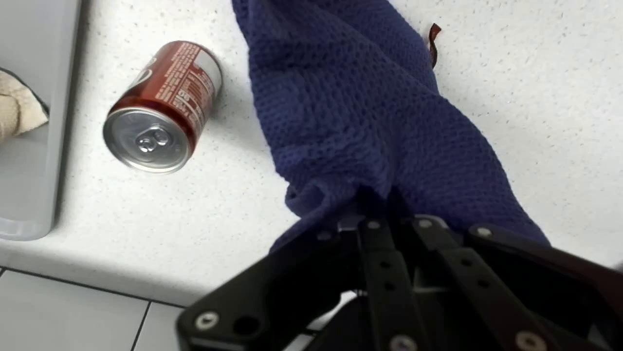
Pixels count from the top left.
**Question:** Relative to the camera, is pixel (113, 23) farther off than pixel (157, 122)?
**Answer:** Yep.

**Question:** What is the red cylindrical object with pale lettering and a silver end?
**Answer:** It is a drink can.

**Question:** Range to the red soda can at (170, 97) in cm?
**Answer:** 22.6 cm.

**Question:** What's the distance from my viewpoint to the dark blue waffle-weave towel at (340, 97) in cm?
**Answer:** 13.9 cm.

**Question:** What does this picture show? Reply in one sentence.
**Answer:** A black gripper is at a dark blue textured towel on a white speckled surface, with a red drink can and a grey tray nearby.

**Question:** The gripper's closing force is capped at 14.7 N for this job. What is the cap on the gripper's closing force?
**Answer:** 14.7 N

**Question:** I'd like the distance from the camera to pixel (59, 291). I need it in cm.
**Answer:** 51.5 cm.

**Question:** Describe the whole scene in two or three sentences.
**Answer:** A dark blue textured towel lies across a white speckled surface, with a black mechanical gripper over its lower end. To its left are a small red drink can lying on its side and part of a grey tray holding something beige. A small reddish-brown curved piece sticks out by the towel's upper right edge, and grey tiles show at the lower left.

